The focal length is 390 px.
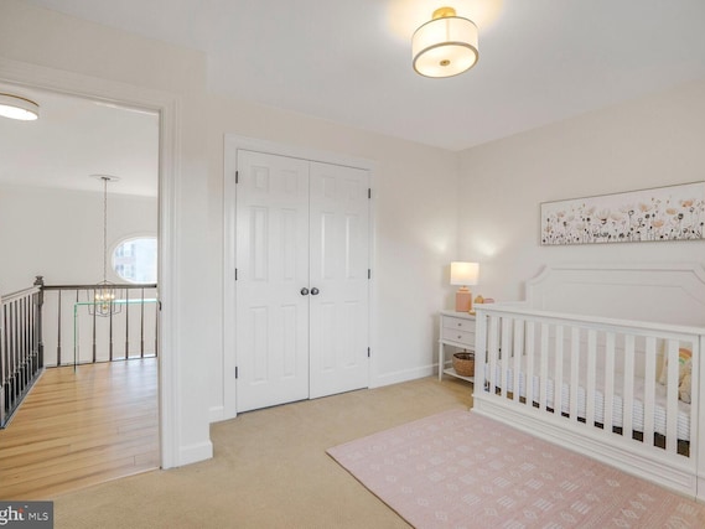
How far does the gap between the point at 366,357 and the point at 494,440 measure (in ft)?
4.55

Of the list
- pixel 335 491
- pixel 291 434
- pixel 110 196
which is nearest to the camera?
pixel 335 491

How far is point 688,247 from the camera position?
251 cm

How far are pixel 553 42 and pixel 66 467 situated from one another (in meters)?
3.56

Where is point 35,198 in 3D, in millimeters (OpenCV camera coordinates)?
(-4771, -989, 6041)

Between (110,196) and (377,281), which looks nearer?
(377,281)

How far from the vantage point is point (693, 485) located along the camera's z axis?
1.88 metres

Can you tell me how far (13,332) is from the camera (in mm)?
3483

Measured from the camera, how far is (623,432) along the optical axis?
7.11ft

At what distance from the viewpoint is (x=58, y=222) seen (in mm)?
6198

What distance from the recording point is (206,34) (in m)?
2.11

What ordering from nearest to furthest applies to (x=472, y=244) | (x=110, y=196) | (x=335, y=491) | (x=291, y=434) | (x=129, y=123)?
(x=335, y=491)
(x=291, y=434)
(x=129, y=123)
(x=472, y=244)
(x=110, y=196)

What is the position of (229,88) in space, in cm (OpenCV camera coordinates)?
(-85, -123, 276)

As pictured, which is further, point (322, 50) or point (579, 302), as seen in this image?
point (579, 302)

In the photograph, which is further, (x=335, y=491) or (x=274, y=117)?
(x=274, y=117)

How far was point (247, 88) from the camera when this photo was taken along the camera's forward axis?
9.04 ft

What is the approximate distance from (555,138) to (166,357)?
3350mm

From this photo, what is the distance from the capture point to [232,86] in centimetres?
272

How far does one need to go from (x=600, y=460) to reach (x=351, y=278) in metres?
2.18

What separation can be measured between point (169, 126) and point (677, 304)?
333 cm

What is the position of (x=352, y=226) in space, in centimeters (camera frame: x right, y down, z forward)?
(0, -34, 350)

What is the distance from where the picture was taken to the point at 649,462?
203 cm

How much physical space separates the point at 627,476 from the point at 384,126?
9.82ft
